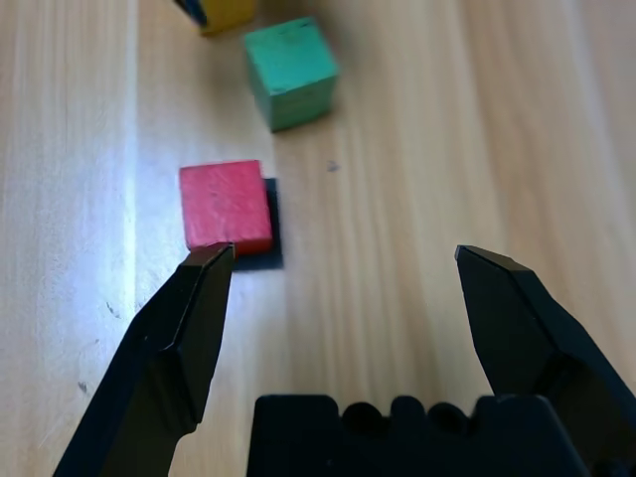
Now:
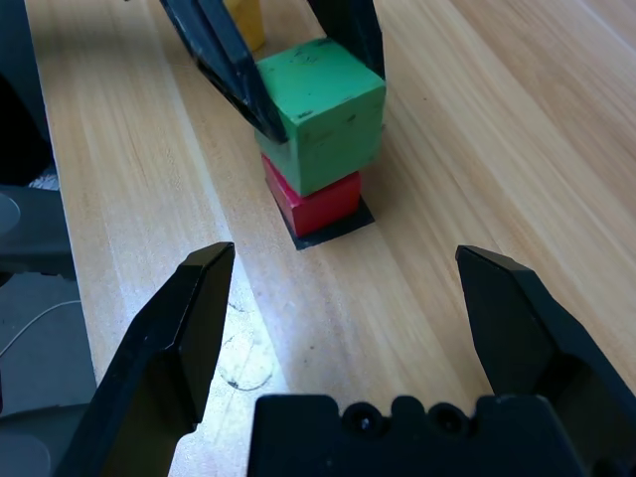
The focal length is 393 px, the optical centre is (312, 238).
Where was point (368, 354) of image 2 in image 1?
[220, 397]
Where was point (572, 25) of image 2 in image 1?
[565, 122]
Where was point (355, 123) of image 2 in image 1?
moved
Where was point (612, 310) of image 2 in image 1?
hidden
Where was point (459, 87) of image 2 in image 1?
[425, 150]
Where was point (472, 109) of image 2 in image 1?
[427, 180]
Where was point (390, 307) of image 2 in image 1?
[259, 359]
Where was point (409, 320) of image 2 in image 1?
[272, 378]
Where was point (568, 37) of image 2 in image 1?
[555, 134]
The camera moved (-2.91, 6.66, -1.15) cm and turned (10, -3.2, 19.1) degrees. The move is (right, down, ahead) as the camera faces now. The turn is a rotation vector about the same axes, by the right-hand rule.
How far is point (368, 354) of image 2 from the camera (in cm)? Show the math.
Match in image 1: (220, 397)
Lens distortion: small
Corrected for the turn = (220, 397) rotated by (-10, 3.2, -19.1) degrees = (309, 502)
Disparity in y = 502 - 354 = 148 px
Pixels from centre = 502 - 238 = 264 px
Depth = (focal length * move down - pixels from centre * move ahead) / disparity = (393 * 6.66 - 264 * (-1.15)) / 148 = (2617.38 - (-303.6)) / 148 = 2920.98 / 148 = 19.7 cm
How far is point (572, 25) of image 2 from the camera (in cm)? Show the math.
Match in image 1: (565, 122)
Lens distortion: small
Corrected for the turn = (565, 122) rotated by (-10, 3.2, -19.1) degrees = (542, 112)
Disparity in y = 112 - 25 = 87 px
Pixels from centre = 112 - 238 = -126 px
Depth = (focal length * move down - pixels from centre * move ahead) / disparity = (393 * 6.66 - (-126) * (-1.15)) / 87 = (2617.38 - 144.9) / 87 = 2472.48 / 87 = 28.4 cm
